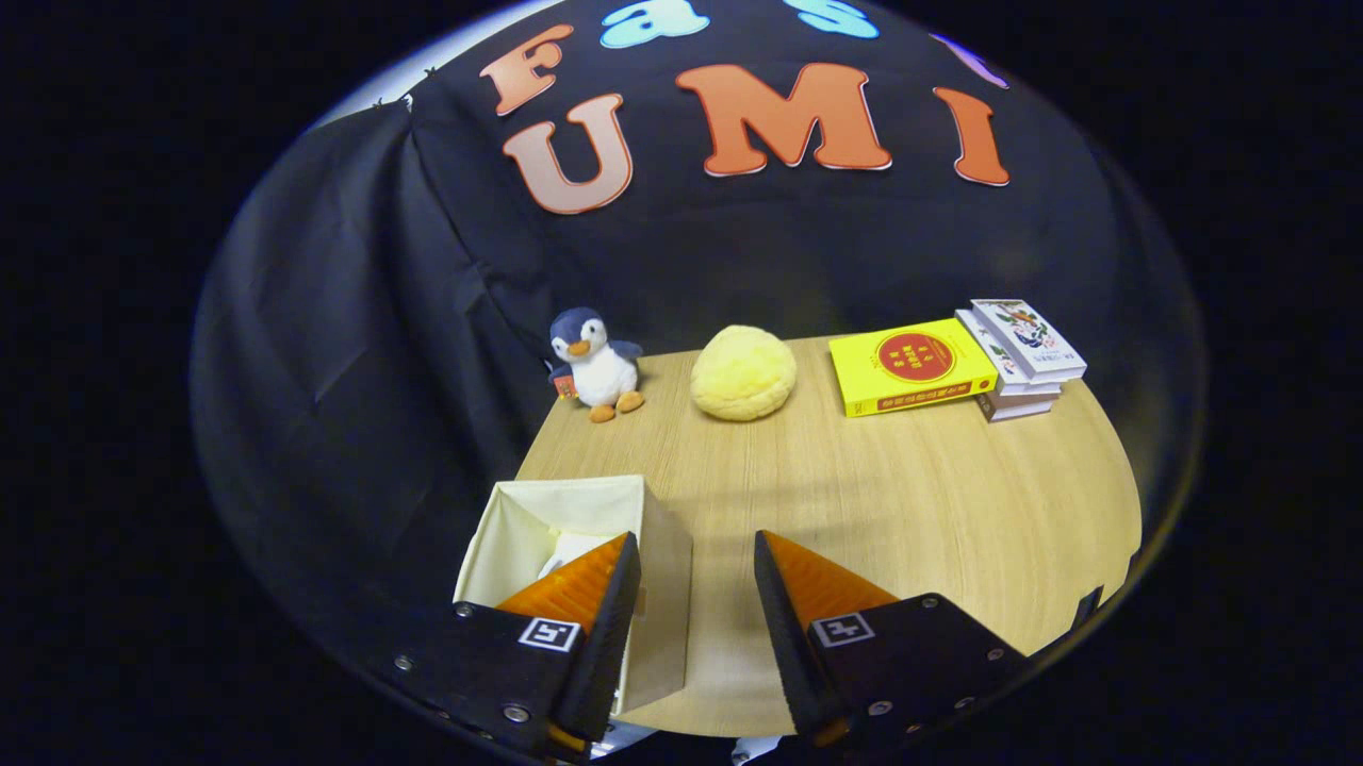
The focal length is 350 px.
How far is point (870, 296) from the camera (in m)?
0.652
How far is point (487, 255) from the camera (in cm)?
74.4
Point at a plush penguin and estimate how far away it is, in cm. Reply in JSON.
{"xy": [594, 364], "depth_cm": 59.4}
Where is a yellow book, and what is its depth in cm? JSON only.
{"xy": [910, 367], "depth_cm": 47.7}
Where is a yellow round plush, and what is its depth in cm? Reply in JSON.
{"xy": [743, 372], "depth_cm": 49.5}
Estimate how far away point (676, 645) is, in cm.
27.2
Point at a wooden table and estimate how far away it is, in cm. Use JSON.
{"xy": [905, 500], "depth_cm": 37.5}
